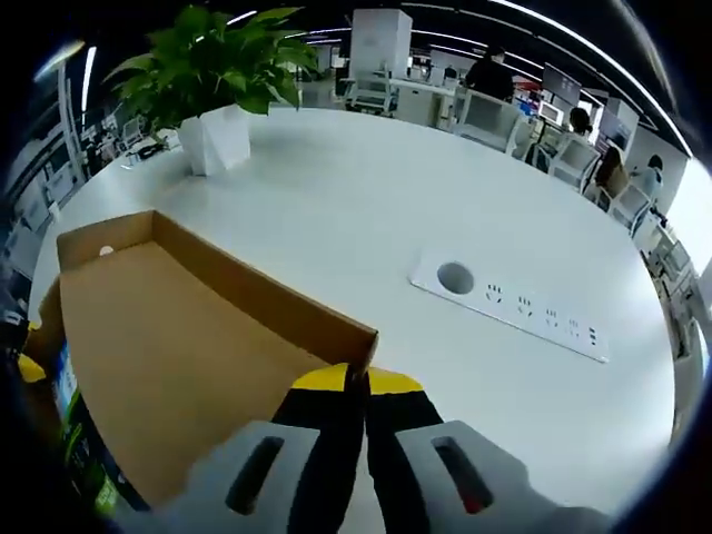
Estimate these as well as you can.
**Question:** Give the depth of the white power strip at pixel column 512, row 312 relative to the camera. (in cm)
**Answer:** Somewhere near 20 centimetres.

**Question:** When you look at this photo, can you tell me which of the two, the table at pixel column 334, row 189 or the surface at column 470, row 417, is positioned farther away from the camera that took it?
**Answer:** Looks like the table at pixel column 334, row 189.

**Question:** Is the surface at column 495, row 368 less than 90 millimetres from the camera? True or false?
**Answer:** False

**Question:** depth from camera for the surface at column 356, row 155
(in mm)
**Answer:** About 420 millimetres.

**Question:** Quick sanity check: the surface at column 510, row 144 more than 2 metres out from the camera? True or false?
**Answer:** False

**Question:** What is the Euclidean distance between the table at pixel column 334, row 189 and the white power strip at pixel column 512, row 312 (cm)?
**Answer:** Roughly 28 centimetres in a straight line.

